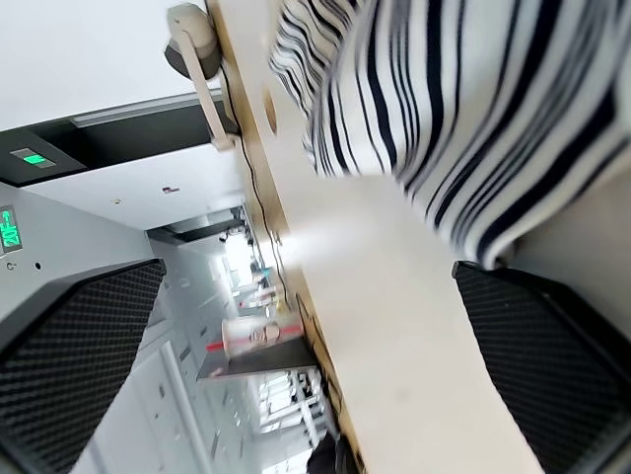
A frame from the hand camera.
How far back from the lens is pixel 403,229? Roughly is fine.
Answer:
13 centimeters
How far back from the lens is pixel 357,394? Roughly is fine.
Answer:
32 centimeters
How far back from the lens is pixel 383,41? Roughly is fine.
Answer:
8 centimeters
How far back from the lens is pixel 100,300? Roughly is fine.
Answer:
6 centimeters
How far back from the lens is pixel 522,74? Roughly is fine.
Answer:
6 centimeters
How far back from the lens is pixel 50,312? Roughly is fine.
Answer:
5 centimeters
